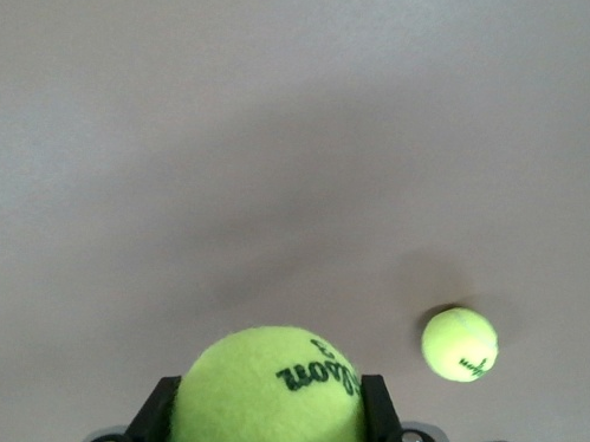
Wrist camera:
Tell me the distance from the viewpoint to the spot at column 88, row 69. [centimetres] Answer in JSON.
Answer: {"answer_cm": 41.3}
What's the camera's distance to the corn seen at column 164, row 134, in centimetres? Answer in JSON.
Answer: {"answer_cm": null}
